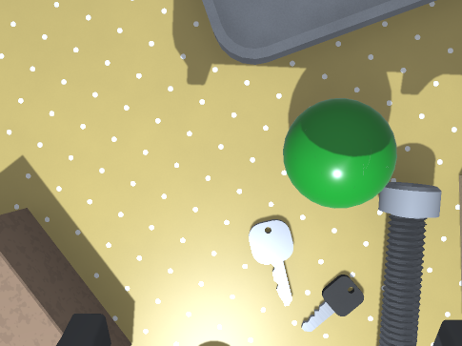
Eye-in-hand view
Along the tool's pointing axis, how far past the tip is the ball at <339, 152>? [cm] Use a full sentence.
In the pointing direction, the distance still to close between the jaws and the ball at <339, 152> is 7.3 centimetres.
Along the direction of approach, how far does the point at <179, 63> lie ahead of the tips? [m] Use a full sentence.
Depth-wise, along the approach, the point at <179, 63> lies in front of the fingers by 0.148 metres.
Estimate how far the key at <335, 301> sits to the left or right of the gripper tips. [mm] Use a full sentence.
Measured sideways from the fingers, the position of the key at <335, 301> is 46 millimetres right.
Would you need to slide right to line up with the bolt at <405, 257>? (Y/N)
Y
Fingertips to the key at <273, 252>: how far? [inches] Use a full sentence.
From the fingertips, the distance to the key at <273, 252> comes to 4.4 inches.
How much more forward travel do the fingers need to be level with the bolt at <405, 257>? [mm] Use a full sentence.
Measured along the approach axis, the fingertips are short of the bolt at <405, 257> by 78 millimetres.
